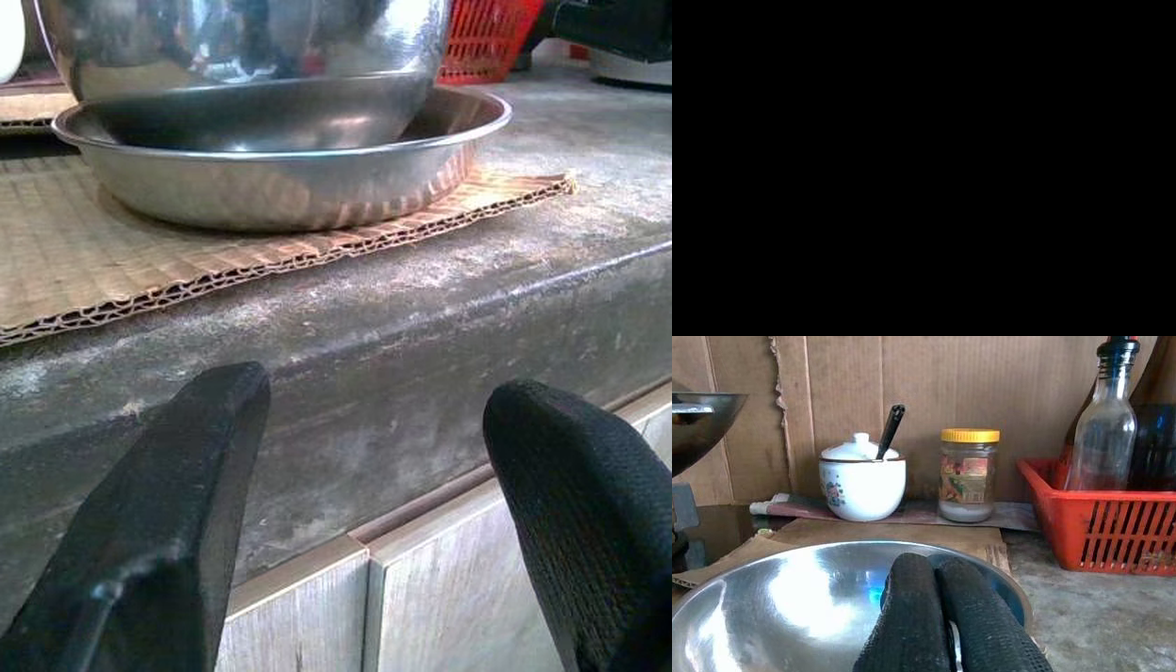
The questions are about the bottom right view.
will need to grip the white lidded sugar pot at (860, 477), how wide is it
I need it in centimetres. 11.0 cm
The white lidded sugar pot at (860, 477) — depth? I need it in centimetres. 47.4 cm
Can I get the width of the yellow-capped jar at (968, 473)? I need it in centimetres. 6.7 cm
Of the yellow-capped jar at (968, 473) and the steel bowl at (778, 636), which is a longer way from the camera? The yellow-capped jar
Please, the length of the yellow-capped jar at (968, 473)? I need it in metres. 0.115 m
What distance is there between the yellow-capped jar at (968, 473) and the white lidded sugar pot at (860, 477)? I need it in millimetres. 133 mm
